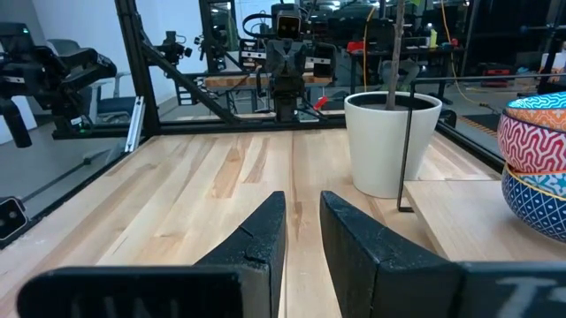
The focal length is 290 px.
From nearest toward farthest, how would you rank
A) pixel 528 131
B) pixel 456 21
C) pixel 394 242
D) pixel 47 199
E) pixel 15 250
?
pixel 394 242 → pixel 528 131 → pixel 15 250 → pixel 47 199 → pixel 456 21

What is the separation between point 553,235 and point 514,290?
314 mm

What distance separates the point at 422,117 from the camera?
1.203 ft

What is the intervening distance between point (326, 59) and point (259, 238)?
0.540 meters

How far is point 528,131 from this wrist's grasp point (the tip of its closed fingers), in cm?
24.7

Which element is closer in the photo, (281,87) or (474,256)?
(474,256)

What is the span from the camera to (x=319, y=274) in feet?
1.005

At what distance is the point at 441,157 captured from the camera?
0.558 metres

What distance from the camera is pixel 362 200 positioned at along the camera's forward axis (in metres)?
0.431

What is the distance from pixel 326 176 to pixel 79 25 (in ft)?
14.999

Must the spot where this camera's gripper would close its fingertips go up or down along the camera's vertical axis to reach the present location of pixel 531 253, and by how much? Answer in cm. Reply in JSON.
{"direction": "down", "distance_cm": 6.5}

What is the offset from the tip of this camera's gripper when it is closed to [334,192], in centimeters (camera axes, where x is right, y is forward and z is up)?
(7.5, 35.3, -3.2)

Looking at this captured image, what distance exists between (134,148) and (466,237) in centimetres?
68.6

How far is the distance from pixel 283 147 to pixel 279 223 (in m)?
0.583

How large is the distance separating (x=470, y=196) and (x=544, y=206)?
0.100 metres

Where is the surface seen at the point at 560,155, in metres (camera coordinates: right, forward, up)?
(0.221, 0.225, 0.004)

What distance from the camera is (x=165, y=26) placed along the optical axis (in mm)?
3607

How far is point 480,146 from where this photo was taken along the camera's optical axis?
1.851ft

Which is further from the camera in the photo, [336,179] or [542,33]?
[542,33]

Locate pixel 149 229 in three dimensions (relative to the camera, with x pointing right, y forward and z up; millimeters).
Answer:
(-181, 392, -94)

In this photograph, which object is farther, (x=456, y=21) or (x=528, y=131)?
(x=456, y=21)

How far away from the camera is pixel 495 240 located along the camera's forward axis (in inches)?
10.72

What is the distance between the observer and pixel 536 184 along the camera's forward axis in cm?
24.6

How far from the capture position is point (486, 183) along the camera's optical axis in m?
0.372

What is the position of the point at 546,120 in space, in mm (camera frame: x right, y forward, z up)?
(216, 231, 33)

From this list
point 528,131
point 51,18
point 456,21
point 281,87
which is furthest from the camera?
point 456,21

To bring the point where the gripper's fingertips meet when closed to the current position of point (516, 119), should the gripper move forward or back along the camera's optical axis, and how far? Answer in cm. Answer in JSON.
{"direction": "forward", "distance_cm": 14.5}
